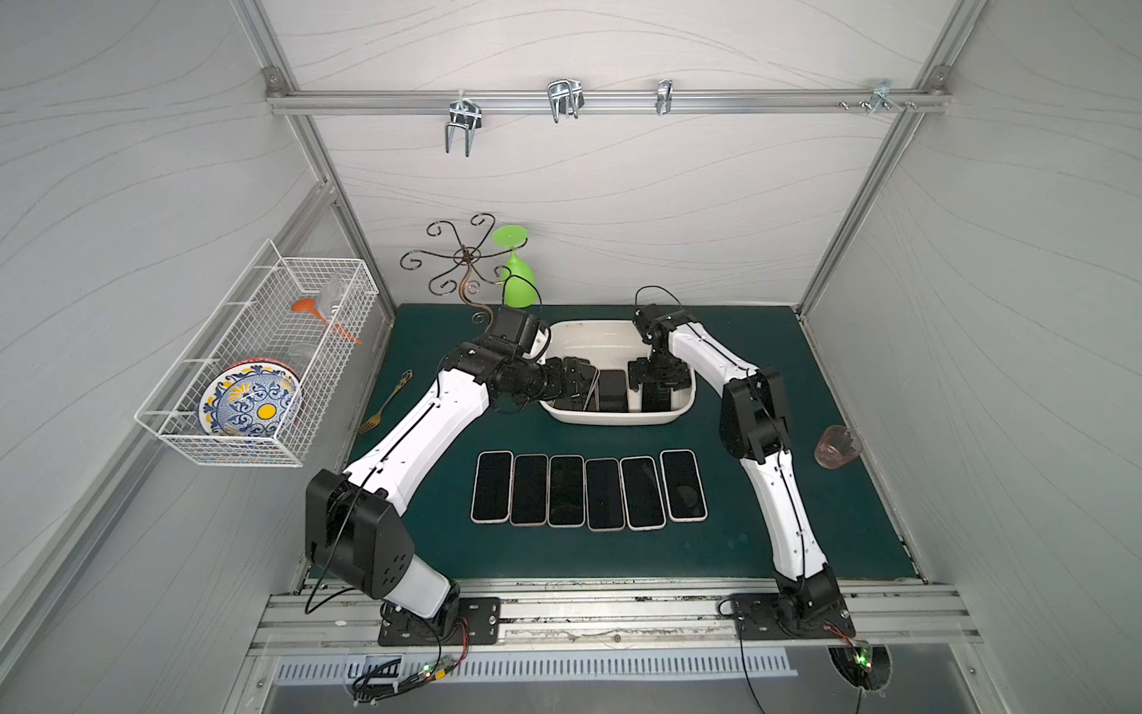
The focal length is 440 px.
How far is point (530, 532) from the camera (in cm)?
85.4
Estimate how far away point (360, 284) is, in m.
0.762
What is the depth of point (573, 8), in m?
0.738
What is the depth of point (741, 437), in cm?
64.8
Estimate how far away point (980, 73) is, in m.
0.751
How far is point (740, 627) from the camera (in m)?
0.741
